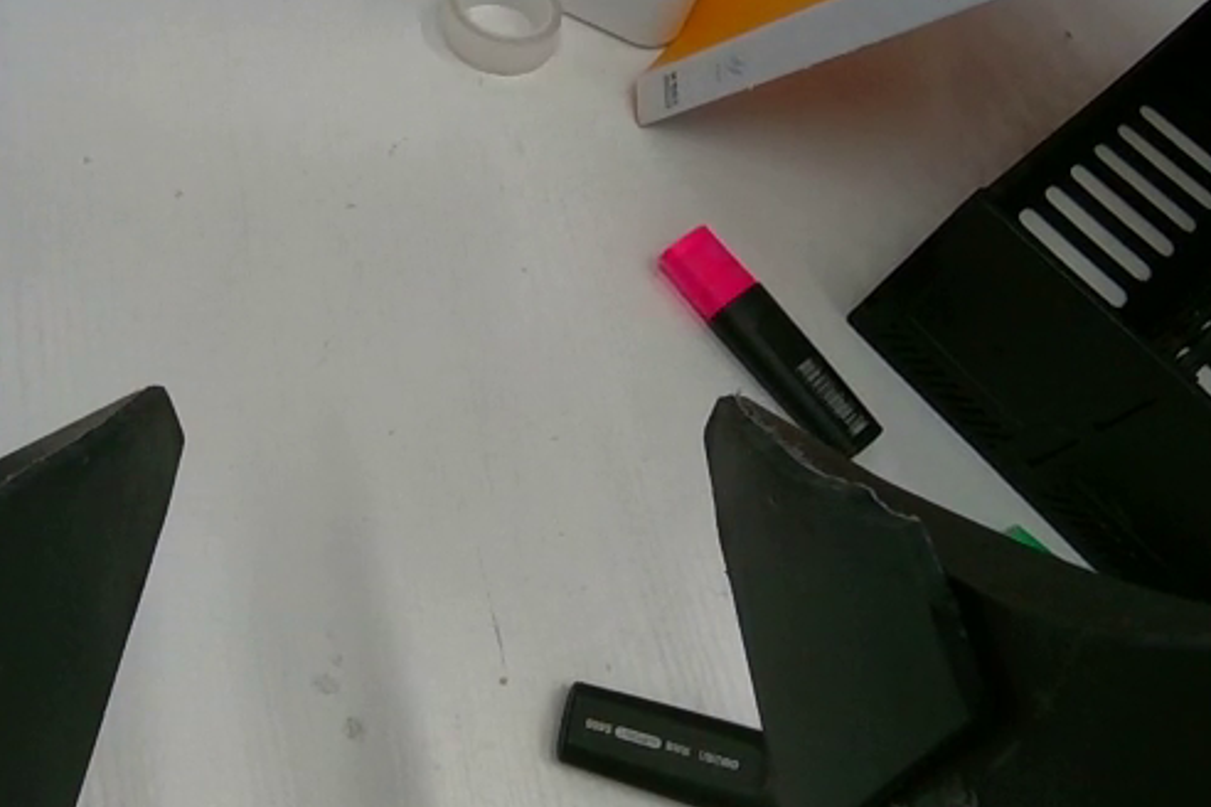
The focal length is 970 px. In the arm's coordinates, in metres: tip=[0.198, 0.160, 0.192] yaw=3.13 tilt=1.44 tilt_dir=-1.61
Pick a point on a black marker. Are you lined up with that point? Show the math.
Black marker: pixel (665, 741)
Where the gripper would land if it went straight down: (345, 657)
Error right in the image ≈ 0.096 m
Error up in the image ≈ -0.023 m
Image right, in the arm's axes = (cos(yaw), sin(yaw)) = (cos(3.13), sin(3.13)) = (-1.000, 0.012)
Image up, in the arm's axes = (-sin(yaw), cos(yaw)) = (-0.012, -1.000)
Move = error right × image right + error up × image up = 0.096 × (-1.000, 0.012) + (-0.023) × (-0.012, -1.000) = (-0.096, 0.024) m
Goal = tip + move = (0.198, 0.160) + (-0.096, 0.024) = (0.102, 0.184) m
Length of the move = √((-0.096)² + 0.024²) = 0.099 m
Lined up (within 0.02 m)? 0.099 ≥ 0.02, so no
